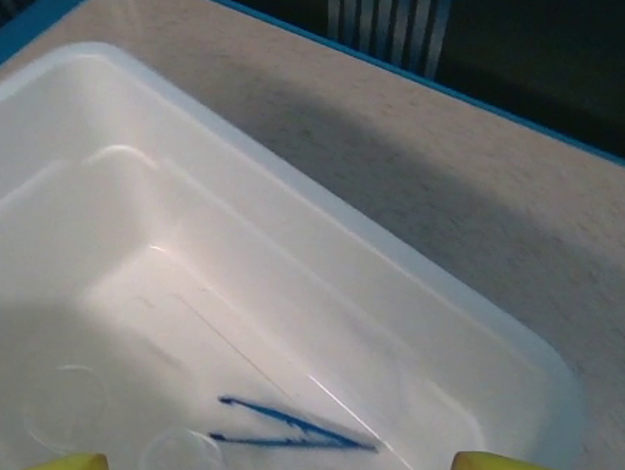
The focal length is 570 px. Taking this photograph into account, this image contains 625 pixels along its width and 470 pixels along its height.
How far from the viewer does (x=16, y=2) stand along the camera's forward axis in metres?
0.63

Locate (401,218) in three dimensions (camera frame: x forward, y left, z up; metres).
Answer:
(0.459, -0.070, 0.013)

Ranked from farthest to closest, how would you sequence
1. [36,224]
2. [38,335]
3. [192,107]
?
[38,335]
[36,224]
[192,107]

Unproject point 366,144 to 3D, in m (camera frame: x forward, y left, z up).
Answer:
(0.503, -0.046, 0.078)

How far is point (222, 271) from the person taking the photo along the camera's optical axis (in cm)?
41.4

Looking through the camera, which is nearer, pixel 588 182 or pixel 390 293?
pixel 390 293

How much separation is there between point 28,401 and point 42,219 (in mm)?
134

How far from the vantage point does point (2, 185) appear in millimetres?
320

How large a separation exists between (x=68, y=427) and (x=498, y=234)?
1.140ft

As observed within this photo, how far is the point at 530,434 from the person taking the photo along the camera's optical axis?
210 mm

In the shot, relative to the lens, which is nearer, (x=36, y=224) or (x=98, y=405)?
(x=36, y=224)

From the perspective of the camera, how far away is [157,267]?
0.44 m

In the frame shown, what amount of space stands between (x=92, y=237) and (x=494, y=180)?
32.0cm

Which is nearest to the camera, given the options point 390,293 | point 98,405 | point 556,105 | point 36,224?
point 390,293

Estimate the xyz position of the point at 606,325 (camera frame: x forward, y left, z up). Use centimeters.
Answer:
(40.2, -20.4, -6.3)

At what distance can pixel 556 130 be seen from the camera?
20.48 inches

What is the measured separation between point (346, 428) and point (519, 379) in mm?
153

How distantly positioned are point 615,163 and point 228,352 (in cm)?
35.0

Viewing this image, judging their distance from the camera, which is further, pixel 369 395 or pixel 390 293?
pixel 369 395

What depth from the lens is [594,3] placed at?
0.43 metres

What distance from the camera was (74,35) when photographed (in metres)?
0.60

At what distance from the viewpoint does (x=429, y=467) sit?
1.131ft

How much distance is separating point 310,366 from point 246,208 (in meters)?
0.13
